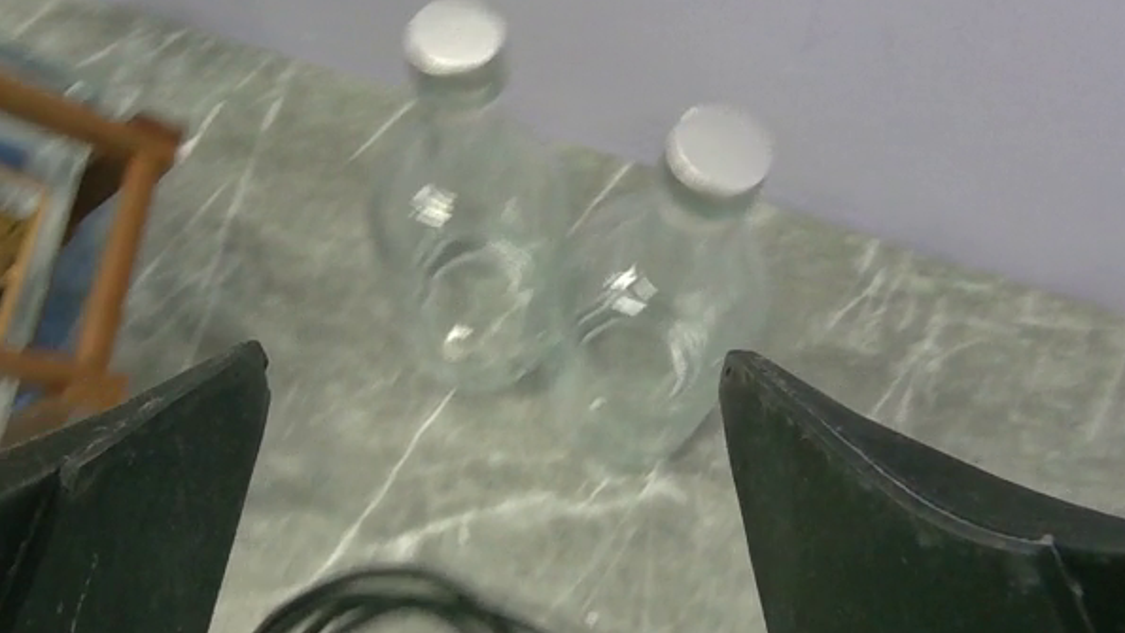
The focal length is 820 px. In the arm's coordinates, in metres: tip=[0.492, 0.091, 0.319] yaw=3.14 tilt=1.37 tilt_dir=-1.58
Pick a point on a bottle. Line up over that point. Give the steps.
Bottle: at (664, 265)
Where the gripper would land: (508, 588)
Offset right in the picture ≈ 0.059 m
Offset up in the picture ≈ 0.089 m
Picture right, in the arm's axes = (cos(yaw), sin(yaw)) = (cos(3.14), sin(3.14)) = (-1.000, 0.002)
Picture up, in the arm's axes = (-sin(yaw), cos(yaw)) = (-0.002, -1.000)
Move = offset right × picture right + offset up × picture up = 0.059 × (-1.000, 0.002) + 0.089 × (-0.002, -1.000) = (-0.059, -0.089) m
Goal = tip + move = (0.492, 0.091) + (-0.059, -0.089) = (0.433, 0.002) m
Length of the move = √((-0.059)² + (-0.089)²) = 0.107 m
Lined up before the move (within 0.02 m)? 0.107 ≥ 0.02, so no
